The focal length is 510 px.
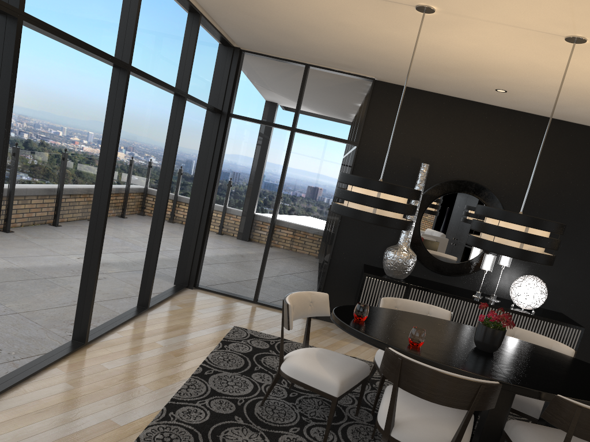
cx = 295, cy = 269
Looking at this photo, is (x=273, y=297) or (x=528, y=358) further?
(x=273, y=297)

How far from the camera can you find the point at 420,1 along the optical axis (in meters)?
2.98

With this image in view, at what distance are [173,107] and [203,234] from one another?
1.73 m

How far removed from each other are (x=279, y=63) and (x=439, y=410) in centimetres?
410

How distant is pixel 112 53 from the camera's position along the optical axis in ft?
10.8

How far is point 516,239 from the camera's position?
2979 mm

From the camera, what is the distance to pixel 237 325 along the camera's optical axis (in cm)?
509

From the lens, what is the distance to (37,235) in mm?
2984

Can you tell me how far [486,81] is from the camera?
4.45 m

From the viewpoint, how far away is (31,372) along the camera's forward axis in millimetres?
3220

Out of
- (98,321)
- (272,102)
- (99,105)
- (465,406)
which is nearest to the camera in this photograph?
(465,406)

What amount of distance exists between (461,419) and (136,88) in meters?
3.15

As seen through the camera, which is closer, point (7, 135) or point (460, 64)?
point (7, 135)

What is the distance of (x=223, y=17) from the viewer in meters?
4.37

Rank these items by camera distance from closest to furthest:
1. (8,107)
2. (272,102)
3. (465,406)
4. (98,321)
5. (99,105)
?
(8,107) < (465,406) < (99,105) < (98,321) < (272,102)

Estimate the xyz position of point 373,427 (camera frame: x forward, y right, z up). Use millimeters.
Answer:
(3579, 549, -1110)

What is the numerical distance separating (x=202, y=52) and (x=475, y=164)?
3030 mm

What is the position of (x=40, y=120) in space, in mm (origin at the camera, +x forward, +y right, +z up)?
(2759, -1380, 810)

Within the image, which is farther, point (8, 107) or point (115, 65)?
point (115, 65)

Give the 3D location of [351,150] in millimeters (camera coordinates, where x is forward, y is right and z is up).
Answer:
(5600, 618, 1314)

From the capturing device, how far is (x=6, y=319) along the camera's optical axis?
2.90 meters

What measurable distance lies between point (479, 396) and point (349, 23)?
2748 millimetres

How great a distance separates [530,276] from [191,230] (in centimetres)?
365
